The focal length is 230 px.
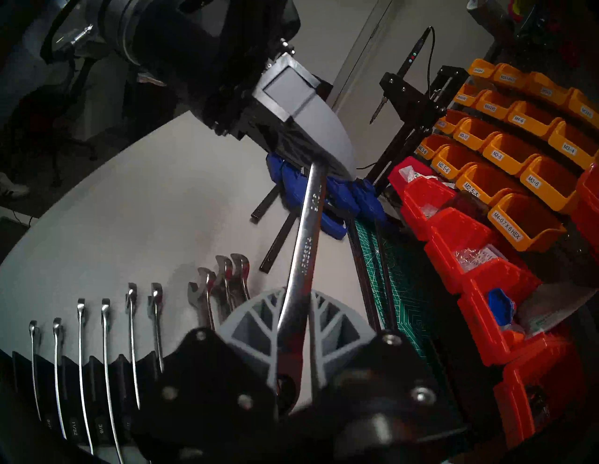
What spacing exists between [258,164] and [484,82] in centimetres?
54.0

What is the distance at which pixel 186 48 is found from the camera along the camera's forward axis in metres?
0.11

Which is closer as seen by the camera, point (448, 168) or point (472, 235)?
point (472, 235)

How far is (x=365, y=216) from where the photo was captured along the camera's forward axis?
464mm

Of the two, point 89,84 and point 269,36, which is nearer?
point 269,36

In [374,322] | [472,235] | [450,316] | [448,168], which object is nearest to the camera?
[374,322]

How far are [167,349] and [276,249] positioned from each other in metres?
0.17

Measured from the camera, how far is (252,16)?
8.3 cm

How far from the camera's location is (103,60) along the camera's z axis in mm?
1279

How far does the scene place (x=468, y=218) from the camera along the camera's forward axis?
0.988 feet

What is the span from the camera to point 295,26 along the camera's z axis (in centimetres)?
15.1

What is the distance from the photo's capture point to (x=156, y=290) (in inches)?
6.79

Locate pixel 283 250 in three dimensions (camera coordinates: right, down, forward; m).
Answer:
(-0.018, 0.028, 0.314)

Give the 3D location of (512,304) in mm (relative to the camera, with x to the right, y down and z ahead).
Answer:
(243, 84, 211)

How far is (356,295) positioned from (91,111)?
2.30 metres

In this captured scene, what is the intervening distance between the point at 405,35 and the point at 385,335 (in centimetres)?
211.5

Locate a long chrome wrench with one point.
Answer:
(308, 227)

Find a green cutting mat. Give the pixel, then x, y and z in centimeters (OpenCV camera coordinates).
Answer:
[408,307], at (17.9, 12.3, 34.6)

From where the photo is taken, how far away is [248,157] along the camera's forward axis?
1.581 feet
